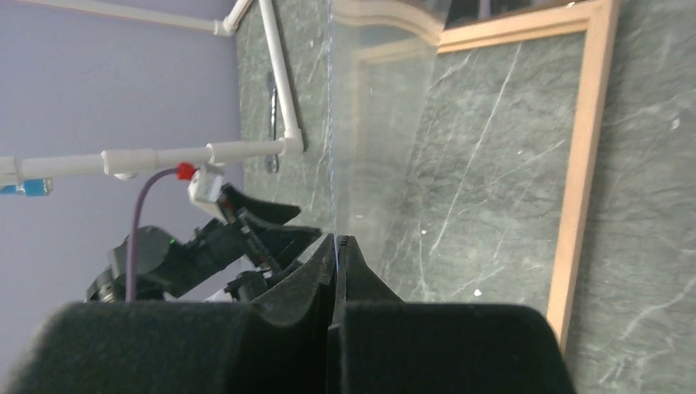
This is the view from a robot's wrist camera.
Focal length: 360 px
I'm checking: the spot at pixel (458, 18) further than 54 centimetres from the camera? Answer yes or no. No.
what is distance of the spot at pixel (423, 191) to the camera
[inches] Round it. 20
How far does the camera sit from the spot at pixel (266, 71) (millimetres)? 784
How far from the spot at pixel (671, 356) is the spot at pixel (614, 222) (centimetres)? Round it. 12
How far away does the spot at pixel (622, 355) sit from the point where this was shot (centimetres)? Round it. 34
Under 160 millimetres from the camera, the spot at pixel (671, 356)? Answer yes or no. No.
